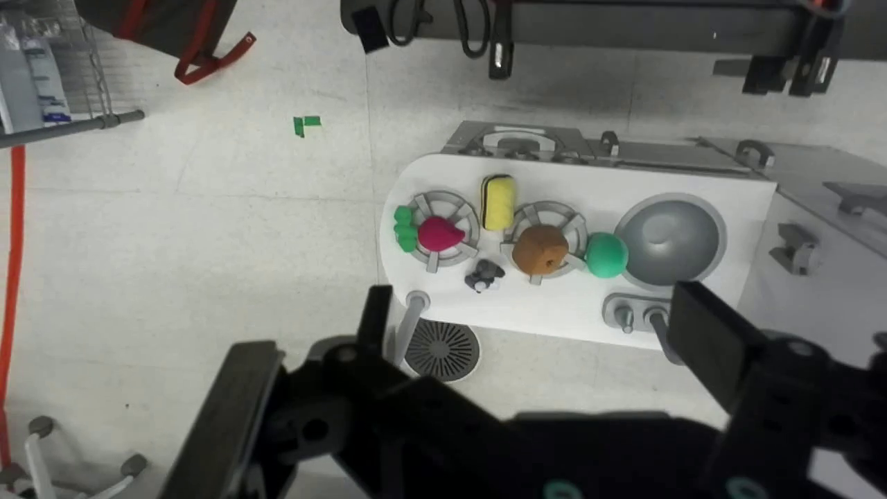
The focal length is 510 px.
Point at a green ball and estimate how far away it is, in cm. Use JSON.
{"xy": [608, 256], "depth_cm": 77.5}
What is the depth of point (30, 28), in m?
1.153
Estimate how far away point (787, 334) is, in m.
0.697
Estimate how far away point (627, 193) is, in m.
0.792
